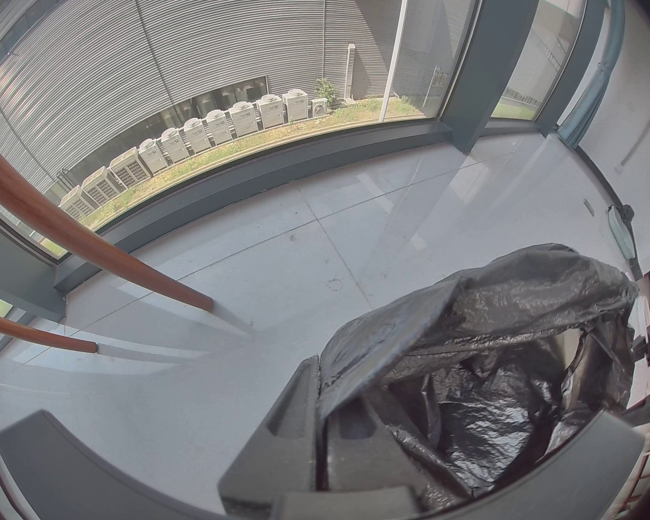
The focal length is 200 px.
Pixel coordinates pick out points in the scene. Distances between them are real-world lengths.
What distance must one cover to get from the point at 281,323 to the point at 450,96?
914 millimetres

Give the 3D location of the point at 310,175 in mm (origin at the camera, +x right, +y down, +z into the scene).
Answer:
(-36, -227, 519)

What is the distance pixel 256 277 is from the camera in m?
0.39

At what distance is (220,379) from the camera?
301 mm

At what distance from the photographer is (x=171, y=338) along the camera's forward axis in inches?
12.67

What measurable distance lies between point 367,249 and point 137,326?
1.748 ft

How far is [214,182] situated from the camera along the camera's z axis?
1.421 feet

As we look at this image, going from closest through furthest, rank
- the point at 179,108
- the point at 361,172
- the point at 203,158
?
the point at 179,108, the point at 203,158, the point at 361,172

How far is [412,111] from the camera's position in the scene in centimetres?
57.8

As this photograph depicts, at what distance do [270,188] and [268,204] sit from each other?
0.05 m

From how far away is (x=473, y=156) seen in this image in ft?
2.08

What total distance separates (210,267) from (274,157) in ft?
1.03

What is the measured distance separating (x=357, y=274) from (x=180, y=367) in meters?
0.39

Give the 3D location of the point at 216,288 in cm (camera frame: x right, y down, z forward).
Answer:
(-21.8, 5.8, 37.3)

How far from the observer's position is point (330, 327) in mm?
355

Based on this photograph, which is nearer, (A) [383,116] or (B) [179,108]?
(B) [179,108]

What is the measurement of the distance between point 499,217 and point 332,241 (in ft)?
1.73

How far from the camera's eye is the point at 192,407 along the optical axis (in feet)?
0.89

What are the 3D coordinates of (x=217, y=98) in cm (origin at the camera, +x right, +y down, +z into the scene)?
(-23.0, -35.2, 33.0)

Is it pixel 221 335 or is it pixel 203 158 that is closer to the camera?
pixel 221 335

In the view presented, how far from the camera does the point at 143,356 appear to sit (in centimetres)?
29.8

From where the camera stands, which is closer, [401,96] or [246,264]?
[246,264]

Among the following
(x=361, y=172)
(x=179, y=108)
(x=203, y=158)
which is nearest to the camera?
(x=179, y=108)
